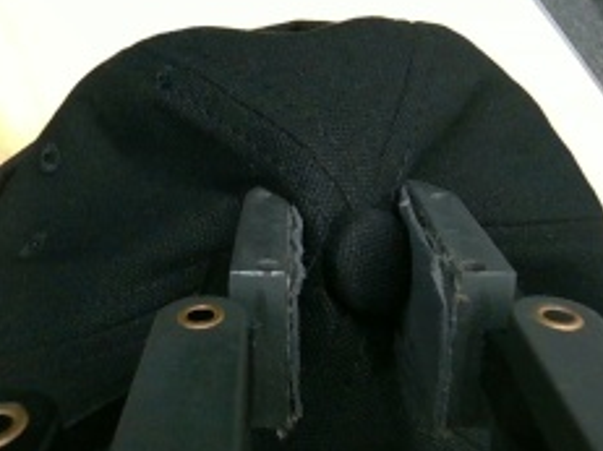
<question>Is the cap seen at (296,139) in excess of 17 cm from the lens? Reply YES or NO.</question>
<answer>NO</answer>
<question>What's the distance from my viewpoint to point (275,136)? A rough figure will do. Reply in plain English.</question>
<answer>The estimated depth of point (275,136) from the camera is 11 cm.</answer>
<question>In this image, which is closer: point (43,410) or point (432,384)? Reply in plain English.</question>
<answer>In the comparison between point (43,410) and point (432,384), the closer to the camera is point (43,410).</answer>
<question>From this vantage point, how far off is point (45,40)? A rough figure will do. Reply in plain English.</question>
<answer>Along the camera's viewing axis, point (45,40) is 40 cm out.</answer>
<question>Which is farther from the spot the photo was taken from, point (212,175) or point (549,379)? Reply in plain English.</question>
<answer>Between point (212,175) and point (549,379), the greater distance from the camera belongs to point (212,175).</answer>
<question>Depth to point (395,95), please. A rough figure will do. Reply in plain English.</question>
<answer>The z-distance from the camera to point (395,95) is 12 cm.</answer>
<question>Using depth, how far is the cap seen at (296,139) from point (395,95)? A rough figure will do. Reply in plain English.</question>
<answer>The cap seen at (296,139) and point (395,95) sit about 3 cm from each other.</answer>
